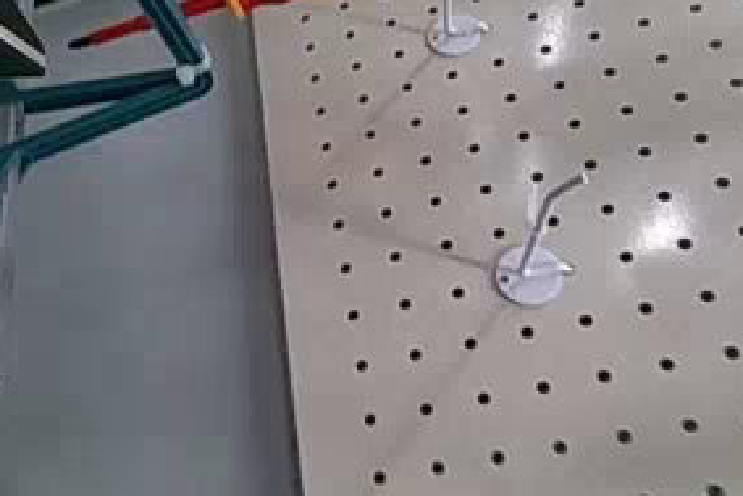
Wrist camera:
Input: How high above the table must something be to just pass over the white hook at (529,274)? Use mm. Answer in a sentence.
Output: It reaches 110 millimetres.
